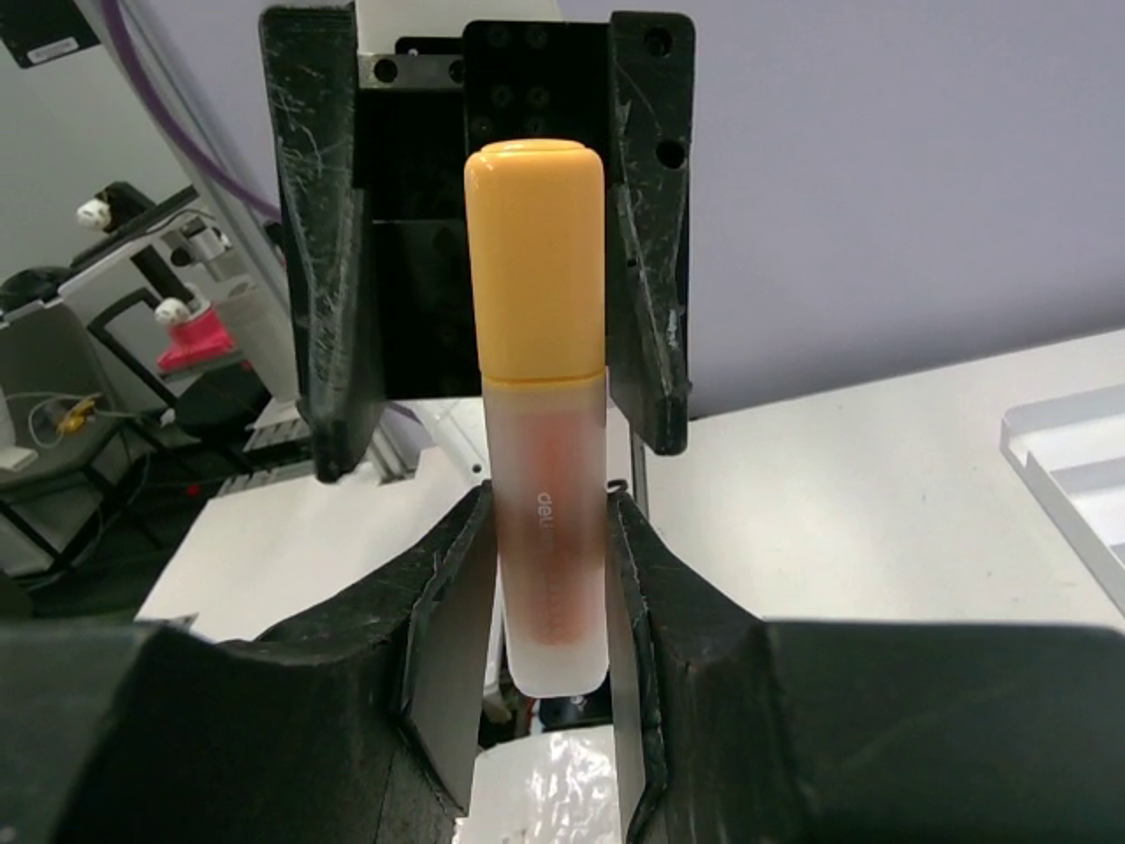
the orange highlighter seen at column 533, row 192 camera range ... 5 in.
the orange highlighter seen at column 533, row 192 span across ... 1 in.
